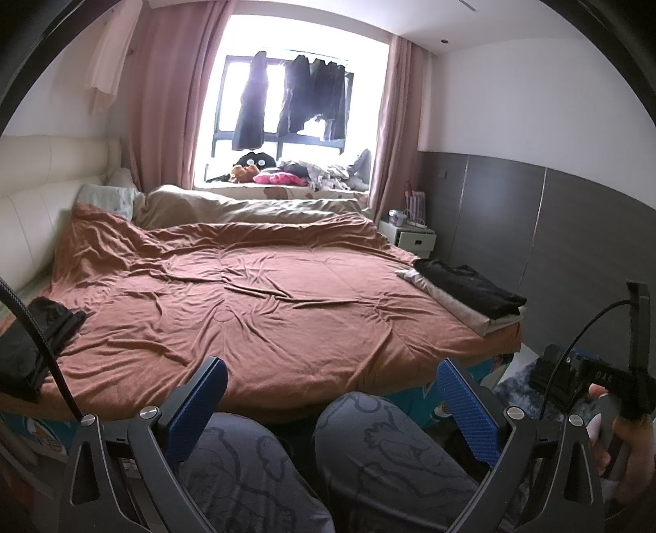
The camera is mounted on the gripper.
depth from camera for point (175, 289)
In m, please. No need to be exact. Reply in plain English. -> From where the picture was taken, point (175, 289) is about 0.7 m away.
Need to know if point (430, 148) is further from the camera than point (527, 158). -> Yes
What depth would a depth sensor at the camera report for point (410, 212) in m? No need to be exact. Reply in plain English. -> The camera depth at point (410, 212) is 2.1 m.
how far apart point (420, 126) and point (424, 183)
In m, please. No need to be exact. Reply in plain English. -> Taking depth into account, point (420, 126) and point (424, 183) are 0.6 m apart.
